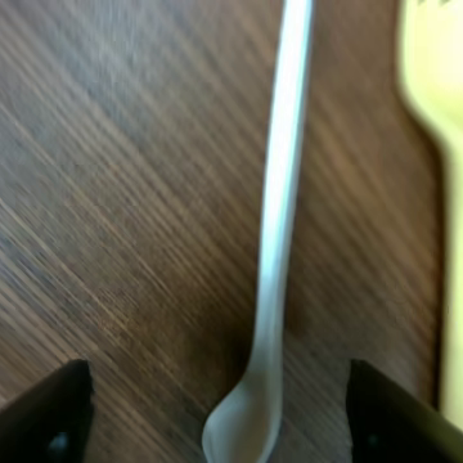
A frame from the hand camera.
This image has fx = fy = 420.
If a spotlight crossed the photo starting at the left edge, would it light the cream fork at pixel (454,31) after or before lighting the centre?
After.
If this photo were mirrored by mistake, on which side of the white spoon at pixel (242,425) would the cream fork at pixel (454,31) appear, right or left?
Left.
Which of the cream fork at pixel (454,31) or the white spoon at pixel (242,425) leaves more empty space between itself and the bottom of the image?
The cream fork.
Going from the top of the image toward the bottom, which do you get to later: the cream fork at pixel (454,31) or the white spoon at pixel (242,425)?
The white spoon.
